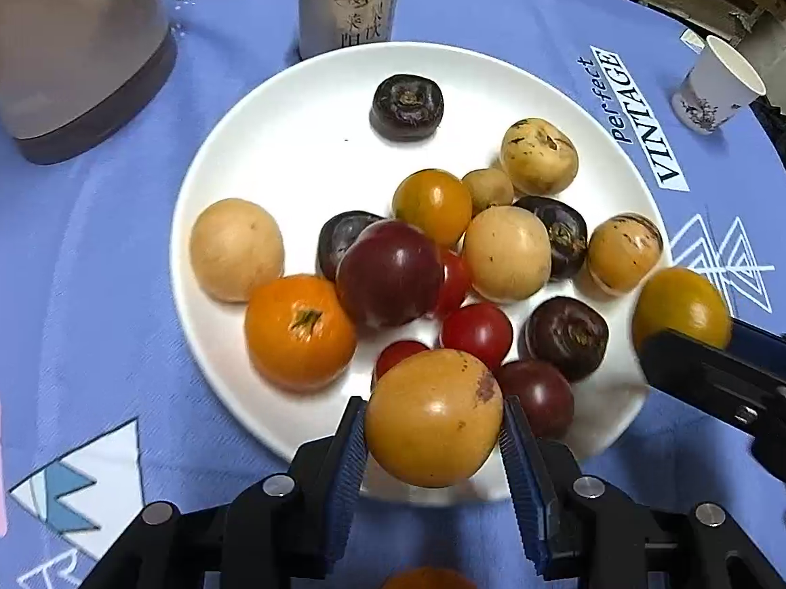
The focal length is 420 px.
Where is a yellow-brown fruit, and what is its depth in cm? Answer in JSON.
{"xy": [434, 417], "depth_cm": 10.2}
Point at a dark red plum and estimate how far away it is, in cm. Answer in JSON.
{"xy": [390, 282], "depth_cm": 14.3}
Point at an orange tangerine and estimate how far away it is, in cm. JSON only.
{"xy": [298, 329], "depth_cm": 14.6}
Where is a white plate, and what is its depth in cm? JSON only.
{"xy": [271, 126], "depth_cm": 20.6}
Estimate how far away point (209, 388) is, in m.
0.174
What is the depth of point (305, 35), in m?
0.228
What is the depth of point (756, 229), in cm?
29.9
